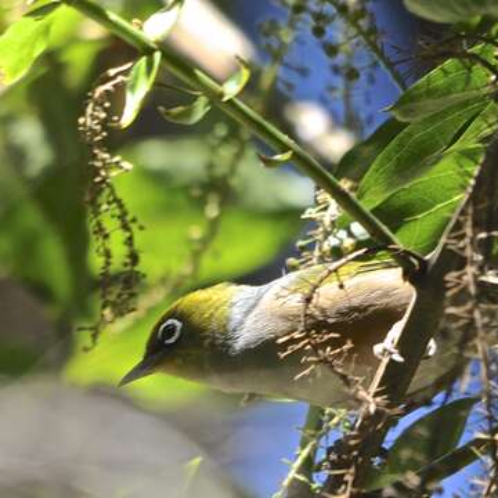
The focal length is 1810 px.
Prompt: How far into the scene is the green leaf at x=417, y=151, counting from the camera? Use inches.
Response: around 16.4in

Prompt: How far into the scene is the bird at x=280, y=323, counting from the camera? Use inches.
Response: around 21.8in

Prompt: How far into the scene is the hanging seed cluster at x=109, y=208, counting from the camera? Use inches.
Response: around 17.6in

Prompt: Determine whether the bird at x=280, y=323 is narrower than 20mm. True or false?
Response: false

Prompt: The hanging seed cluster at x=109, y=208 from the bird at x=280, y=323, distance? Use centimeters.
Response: around 11.9cm

